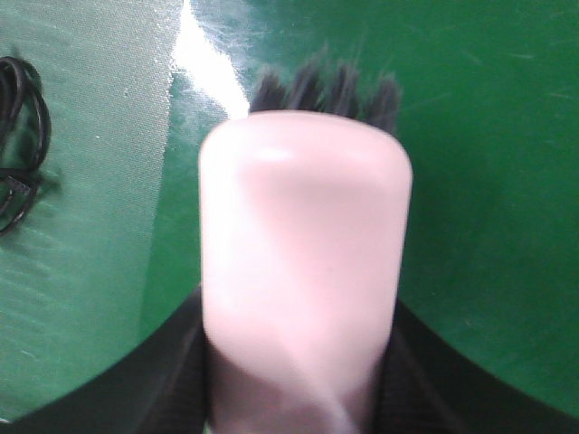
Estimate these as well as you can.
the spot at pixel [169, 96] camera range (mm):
240
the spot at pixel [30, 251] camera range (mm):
271
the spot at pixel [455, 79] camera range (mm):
221
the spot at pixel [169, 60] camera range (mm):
236
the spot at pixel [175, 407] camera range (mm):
74
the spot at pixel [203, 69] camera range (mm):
235
